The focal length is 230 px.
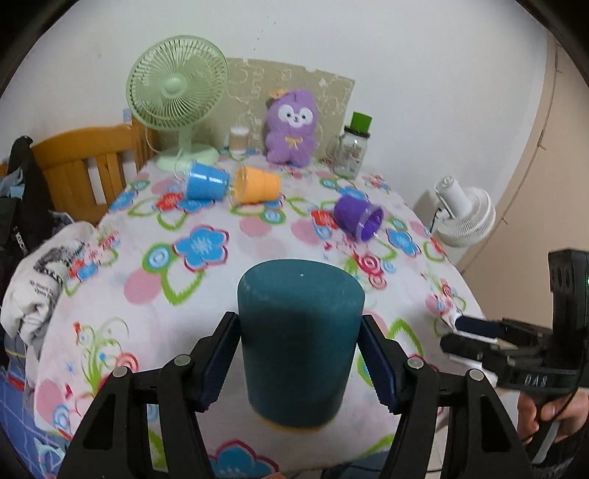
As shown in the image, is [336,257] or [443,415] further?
[336,257]

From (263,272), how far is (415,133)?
84.4 centimetres

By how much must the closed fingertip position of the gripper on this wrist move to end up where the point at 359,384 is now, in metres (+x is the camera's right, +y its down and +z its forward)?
(0.069, 0.103, 0.081)

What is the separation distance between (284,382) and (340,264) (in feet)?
0.85

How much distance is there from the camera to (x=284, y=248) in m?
0.34

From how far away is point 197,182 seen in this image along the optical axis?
0.35 metres

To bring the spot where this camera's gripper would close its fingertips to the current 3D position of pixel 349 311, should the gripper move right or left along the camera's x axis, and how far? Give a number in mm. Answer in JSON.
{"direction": "right", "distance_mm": 22}

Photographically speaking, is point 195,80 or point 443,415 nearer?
point 443,415

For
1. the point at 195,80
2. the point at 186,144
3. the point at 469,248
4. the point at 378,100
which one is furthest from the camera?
the point at 469,248

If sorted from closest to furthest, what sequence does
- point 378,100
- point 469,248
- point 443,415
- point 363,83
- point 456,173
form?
1. point 443,415
2. point 363,83
3. point 378,100
4. point 456,173
5. point 469,248

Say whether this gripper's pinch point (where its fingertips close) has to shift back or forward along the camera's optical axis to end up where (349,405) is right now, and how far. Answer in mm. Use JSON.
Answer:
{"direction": "forward", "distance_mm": 62}

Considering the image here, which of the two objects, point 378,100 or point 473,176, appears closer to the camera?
point 378,100

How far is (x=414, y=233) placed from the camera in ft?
1.53

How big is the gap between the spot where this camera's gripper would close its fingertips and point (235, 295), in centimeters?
15.5

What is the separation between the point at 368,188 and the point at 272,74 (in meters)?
0.43

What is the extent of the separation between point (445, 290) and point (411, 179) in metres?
0.62

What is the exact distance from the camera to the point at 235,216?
1.234 ft

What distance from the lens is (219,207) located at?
0.39 metres

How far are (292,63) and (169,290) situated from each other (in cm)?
63.1

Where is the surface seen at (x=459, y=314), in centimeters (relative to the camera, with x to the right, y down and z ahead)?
(27.8, 9.8, 30.3)

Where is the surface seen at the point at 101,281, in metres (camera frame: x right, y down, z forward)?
(-0.268, 0.033, 0.225)

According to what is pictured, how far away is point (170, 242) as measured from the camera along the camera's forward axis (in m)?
0.30

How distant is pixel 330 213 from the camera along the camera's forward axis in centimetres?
44.1

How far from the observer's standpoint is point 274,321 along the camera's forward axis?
9.0cm

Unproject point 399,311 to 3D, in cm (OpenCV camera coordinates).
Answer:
(14.9, 7.8, 29.5)

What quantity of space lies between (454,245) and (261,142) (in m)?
0.80

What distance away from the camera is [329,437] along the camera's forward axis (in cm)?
16.6
